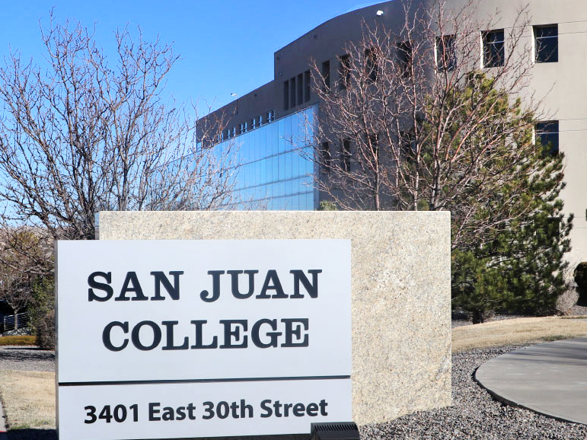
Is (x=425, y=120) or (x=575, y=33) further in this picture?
(x=575, y=33)

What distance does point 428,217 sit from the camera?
319 inches

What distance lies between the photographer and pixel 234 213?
741cm

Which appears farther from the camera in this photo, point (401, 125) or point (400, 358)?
point (401, 125)

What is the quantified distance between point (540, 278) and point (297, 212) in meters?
19.8

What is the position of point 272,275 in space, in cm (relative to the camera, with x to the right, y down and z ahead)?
(-19, 50, 730)

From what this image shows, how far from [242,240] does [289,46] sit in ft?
118

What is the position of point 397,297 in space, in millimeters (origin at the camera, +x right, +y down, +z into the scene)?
(1000, 745, 7902)

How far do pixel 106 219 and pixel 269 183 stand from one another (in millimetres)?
41287

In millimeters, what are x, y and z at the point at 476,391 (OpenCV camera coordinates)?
(2045, 1912, 9120)

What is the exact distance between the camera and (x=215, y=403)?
7.26 meters

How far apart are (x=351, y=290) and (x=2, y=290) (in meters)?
33.8

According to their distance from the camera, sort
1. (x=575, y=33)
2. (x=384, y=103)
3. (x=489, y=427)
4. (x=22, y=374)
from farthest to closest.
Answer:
(x=575, y=33), (x=22, y=374), (x=384, y=103), (x=489, y=427)

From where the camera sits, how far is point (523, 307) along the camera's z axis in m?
26.4

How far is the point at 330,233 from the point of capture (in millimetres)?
7627

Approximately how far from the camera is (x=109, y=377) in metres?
7.11

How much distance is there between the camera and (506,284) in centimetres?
2479

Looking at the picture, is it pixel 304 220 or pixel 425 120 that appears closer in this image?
pixel 304 220

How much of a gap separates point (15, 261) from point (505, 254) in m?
14.2

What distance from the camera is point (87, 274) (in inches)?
277

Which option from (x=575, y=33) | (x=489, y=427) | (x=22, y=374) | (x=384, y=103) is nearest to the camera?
(x=489, y=427)

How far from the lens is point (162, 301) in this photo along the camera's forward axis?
7.15 m

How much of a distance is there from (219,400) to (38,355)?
22392mm
